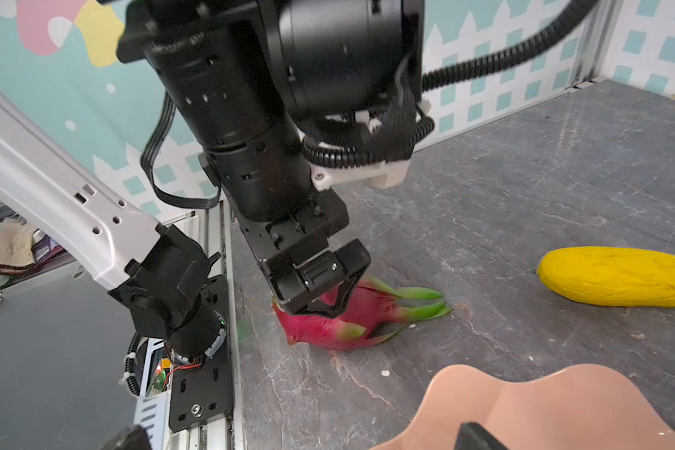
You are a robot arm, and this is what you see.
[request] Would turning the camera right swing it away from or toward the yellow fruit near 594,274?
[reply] Toward.
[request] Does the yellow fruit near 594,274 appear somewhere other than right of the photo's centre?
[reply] No.
